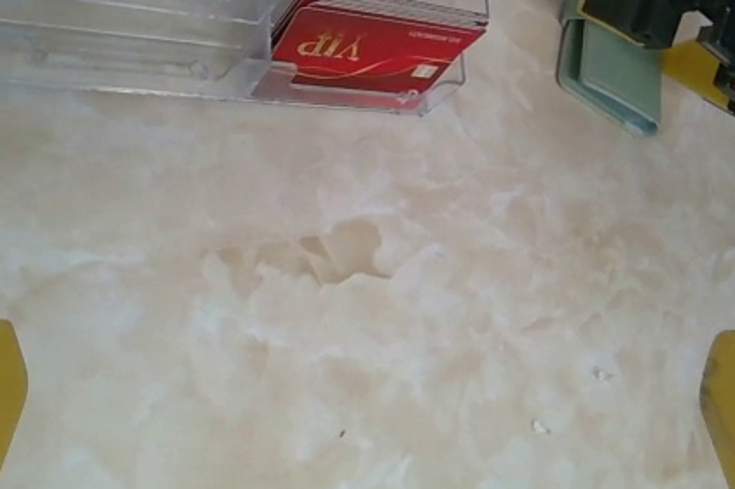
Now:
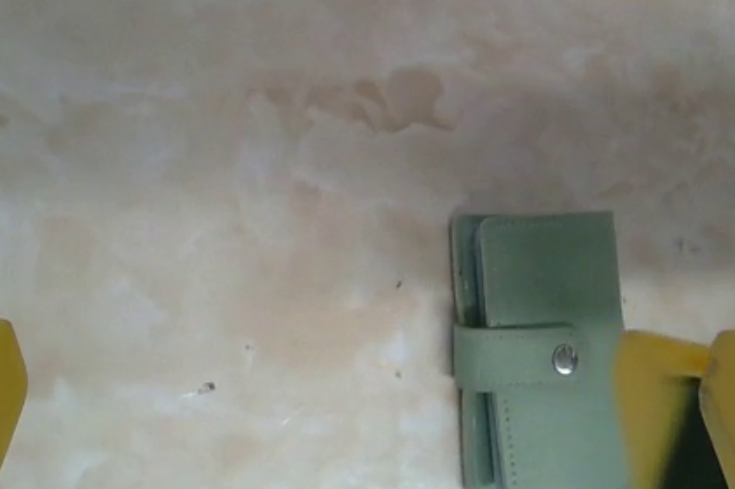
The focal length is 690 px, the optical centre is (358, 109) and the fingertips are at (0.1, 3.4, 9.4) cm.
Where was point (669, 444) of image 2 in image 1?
out of view
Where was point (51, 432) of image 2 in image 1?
out of view
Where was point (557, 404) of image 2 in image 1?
out of view
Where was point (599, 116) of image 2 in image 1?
[522, 254]
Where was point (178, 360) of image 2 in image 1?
out of view
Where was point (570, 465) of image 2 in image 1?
out of view
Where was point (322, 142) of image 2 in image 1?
[270, 298]
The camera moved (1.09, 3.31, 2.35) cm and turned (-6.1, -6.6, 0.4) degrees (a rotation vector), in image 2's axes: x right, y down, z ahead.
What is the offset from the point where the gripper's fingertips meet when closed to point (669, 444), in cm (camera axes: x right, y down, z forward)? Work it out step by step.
Match in image 1: out of view, so can't triangulate
Depth ≈ 14.7 cm
Right of the camera = (x − centre x) × depth / focal length = (669 − 358) × 14.7 / 690 = 6.6 cm
Down from the camera = (y − centre y) × depth / focal length = (444 − 109) × 14.7 / 690 = 7.1 cm
From the fingertips = (right, down, depth) − fingertips = (6.6, 7.1, 14.7) − (0.1, 3.4, 9.4) = (6.5, 3.7, 5.3) cm
If I closed now, would that point be between the fingertips? no
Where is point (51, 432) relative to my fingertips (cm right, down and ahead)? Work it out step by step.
Match in image 1: out of view, so can't triangulate
Depth ≈ 20.1 cm
Right of the camera ≈ -9.1 cm
Down from the camera ≈ 9.5 cm
From the fingertips = (right, down, depth) − fingertips = (-9.1, 9.5, 20.1) − (0.1, 3.4, 9.4) = (-9.2, 6.1, 10.7) cm
If I closed now, would that point be between the fingertips? no
